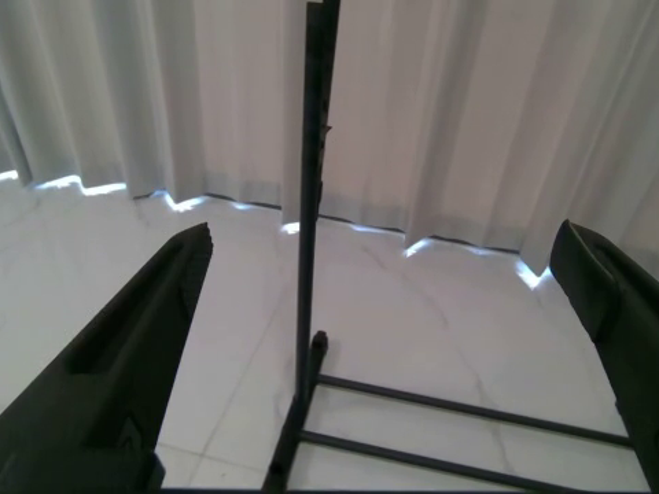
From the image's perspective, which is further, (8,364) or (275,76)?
(275,76)

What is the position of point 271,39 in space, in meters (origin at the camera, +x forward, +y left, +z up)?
(1.226, 0.157, 0.571)

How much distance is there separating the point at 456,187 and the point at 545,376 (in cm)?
61.6

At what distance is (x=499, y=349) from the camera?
1.103 m

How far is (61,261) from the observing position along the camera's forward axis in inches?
49.54

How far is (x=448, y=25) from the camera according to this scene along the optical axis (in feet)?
3.614

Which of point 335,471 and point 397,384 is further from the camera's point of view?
point 397,384

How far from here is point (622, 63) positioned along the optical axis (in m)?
1.052

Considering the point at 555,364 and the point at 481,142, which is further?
the point at 481,142

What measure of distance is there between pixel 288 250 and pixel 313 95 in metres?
0.932

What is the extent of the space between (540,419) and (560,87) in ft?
2.754

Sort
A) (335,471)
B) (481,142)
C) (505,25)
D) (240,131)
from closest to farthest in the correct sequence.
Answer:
(335,471) → (505,25) → (481,142) → (240,131)

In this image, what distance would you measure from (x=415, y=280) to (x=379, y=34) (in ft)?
2.266

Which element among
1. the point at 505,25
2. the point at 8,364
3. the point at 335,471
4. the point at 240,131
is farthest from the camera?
the point at 240,131

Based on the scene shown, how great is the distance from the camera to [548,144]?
1.241 m

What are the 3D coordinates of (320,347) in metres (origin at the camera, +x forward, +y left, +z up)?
(1.029, 0.017, -0.233)

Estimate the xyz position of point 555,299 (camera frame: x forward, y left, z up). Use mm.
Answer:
(1272, -664, -155)

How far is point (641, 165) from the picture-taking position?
3.726 feet

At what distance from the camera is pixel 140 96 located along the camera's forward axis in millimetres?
1408

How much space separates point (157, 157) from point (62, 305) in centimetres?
61.2

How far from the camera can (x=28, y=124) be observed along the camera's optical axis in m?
1.476

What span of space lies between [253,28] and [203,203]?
61.1 centimetres

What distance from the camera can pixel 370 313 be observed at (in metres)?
1.182
